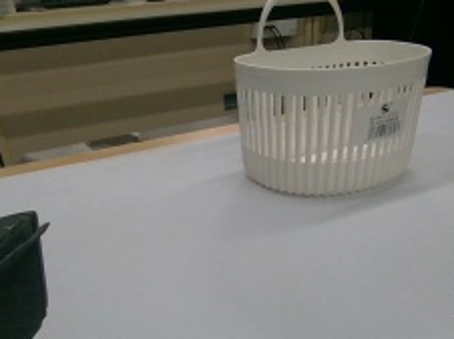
### Is the small white slotted basket near (332, 95) too wide for fingers limited to a 270 mm opening? (yes/no)
no

### camera fixed. does the small white slotted basket near (332, 95) move left or right to get centred horizontally?
left

